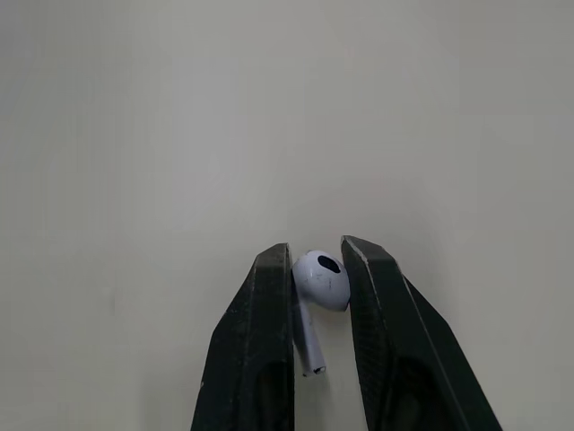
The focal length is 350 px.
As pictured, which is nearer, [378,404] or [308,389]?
[378,404]

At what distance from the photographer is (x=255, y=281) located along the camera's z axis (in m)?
0.07

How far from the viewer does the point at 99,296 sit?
0.10 m

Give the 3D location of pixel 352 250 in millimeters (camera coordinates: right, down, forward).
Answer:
(16, 9, 89)

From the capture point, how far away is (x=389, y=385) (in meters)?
0.06

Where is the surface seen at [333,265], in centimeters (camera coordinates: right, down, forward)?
(1.2, 1.2, 9.1)

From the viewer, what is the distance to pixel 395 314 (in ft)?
0.21

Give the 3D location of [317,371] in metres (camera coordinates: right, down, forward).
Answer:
(0.007, 0.036, 0.081)

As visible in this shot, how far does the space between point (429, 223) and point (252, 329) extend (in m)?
0.07

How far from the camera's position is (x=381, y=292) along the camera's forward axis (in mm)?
70

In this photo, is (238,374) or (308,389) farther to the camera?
(308,389)

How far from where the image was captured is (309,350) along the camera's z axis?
8.2 cm

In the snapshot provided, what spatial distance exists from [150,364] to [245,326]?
46 mm

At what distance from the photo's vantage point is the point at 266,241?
10.5cm

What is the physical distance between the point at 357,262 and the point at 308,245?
0.079 ft

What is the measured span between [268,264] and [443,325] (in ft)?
0.12

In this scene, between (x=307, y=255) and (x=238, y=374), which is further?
(x=307, y=255)

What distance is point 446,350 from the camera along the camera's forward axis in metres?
0.06

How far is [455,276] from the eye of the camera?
10.9cm
